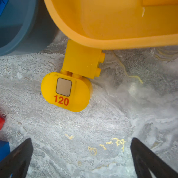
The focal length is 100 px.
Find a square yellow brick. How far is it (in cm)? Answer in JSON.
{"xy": [81, 60], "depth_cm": 11.0}
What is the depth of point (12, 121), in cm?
18.8
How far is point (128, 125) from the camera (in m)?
0.141
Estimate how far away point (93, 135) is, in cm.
15.6
